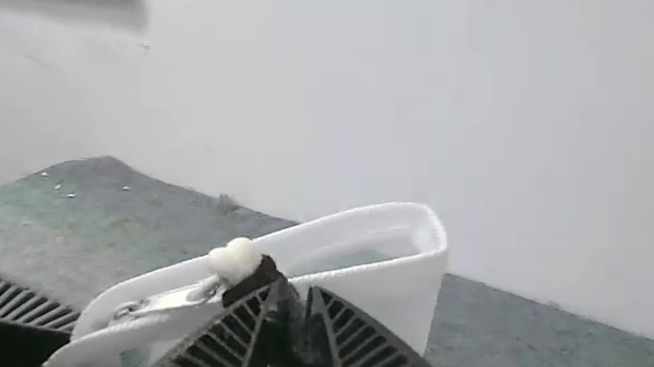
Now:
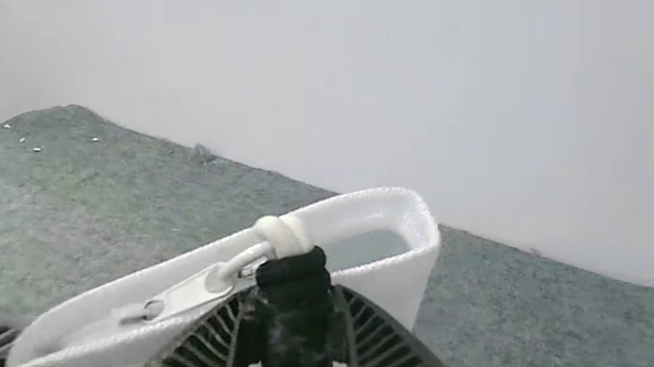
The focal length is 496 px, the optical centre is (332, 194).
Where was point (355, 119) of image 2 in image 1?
[375, 171]
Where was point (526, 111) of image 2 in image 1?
[540, 165]
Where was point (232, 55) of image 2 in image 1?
[259, 111]
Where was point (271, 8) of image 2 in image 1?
[298, 68]
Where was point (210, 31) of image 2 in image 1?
[240, 89]
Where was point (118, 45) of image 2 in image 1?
[154, 102]
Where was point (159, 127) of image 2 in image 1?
[186, 178]
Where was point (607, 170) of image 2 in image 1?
[622, 223]
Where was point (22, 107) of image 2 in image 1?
[58, 158]
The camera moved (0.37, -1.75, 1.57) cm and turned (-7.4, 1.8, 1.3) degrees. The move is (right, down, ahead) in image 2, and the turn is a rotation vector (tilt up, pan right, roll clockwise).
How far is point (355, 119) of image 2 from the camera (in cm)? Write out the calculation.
Match in image 1: (375, 171)
Lens distortion: small
Corrected for the turn = (375, 171) rotated by (7.4, -1.8, -1.3) degrees = (359, 105)
Disparity in y = 105 - 119 = -14 px
Pixels from centre = 105 - 194 = -89 px
Depth = (focal length * move down - pixels from centre * move ahead) / disparity = (496 * (-1.75) - (-89) * 1.57) / (-14) = (-868 - (-139.73)) / (-14) = -728.27 / (-14) = 52.0 cm
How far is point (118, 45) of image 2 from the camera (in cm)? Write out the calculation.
Match in image 1: (154, 102)
Lens distortion: small
Corrected for the turn = (154, 102) rotated by (7.4, -1.8, -1.3) degrees = (127, 37)
Disparity in x = 127 - 118 = 9 px, too small to triangulate
Depth by eye ≈ 63.5 cm
